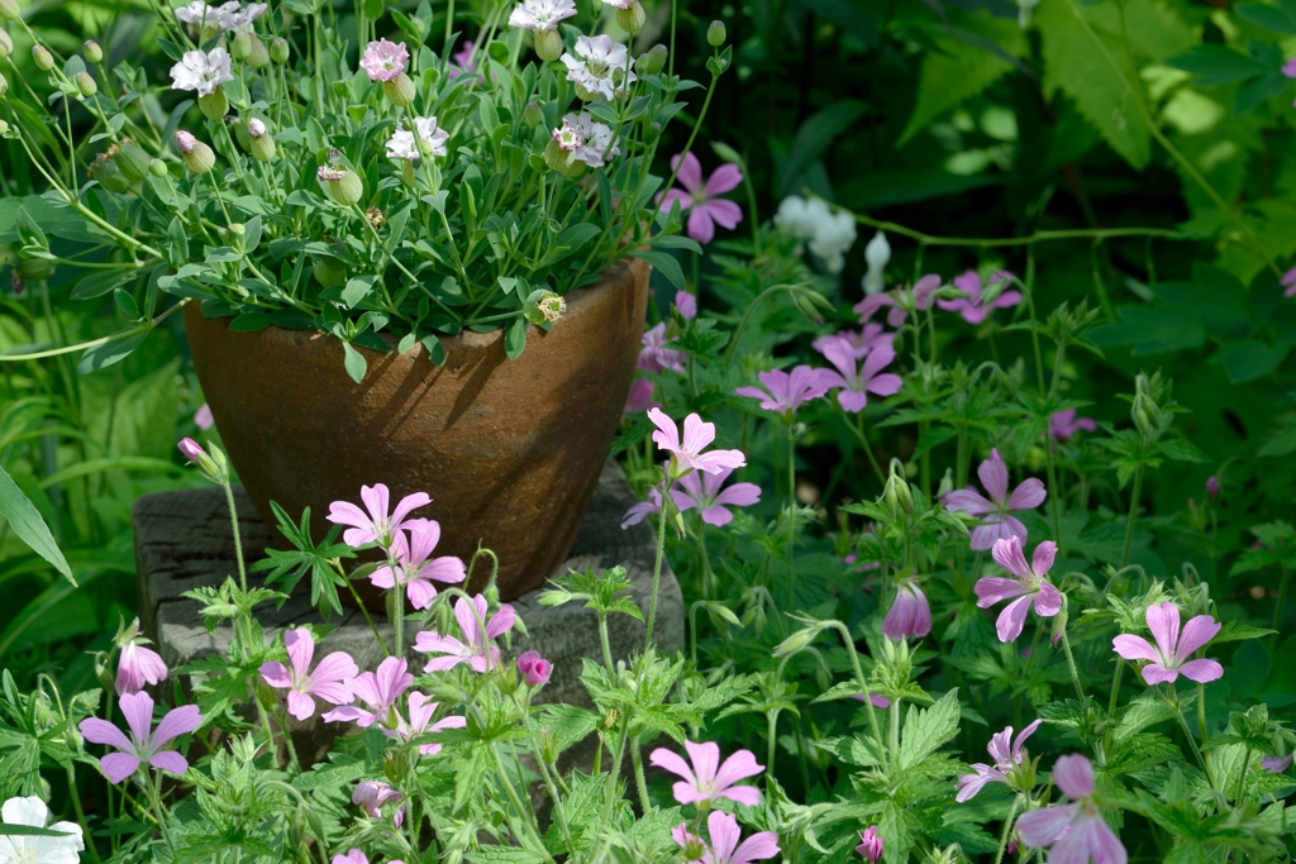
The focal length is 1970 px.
How long is the pink flower at 142,738 from one end to the other, in cm? Approximately 3.7 centimeters.
